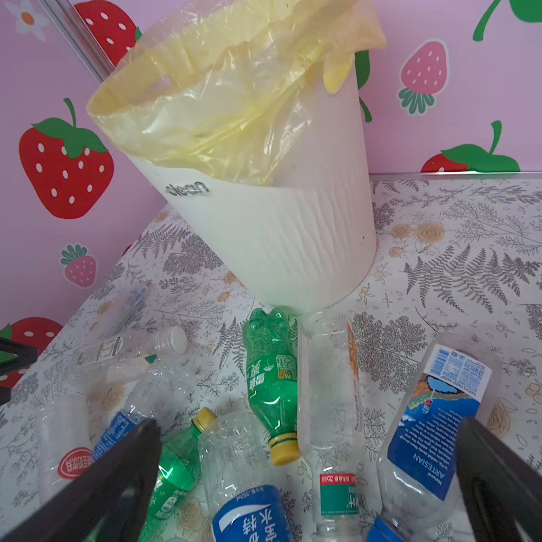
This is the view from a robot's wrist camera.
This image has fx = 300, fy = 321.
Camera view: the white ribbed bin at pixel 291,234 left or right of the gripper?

Left.

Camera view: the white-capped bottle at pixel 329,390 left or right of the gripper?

Right.

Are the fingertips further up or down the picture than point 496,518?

Up.

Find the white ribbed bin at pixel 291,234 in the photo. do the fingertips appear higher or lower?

Lower.

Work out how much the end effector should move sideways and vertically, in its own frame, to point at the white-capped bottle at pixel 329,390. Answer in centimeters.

Right by 2.4 cm and down by 14.8 cm.

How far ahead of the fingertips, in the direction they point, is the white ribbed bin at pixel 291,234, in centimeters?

23.2 cm.

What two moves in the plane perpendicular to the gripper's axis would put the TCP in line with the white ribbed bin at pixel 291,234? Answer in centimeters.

Left by 1.4 cm and down by 2.8 cm.

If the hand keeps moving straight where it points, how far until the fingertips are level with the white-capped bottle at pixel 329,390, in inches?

5.9 in.

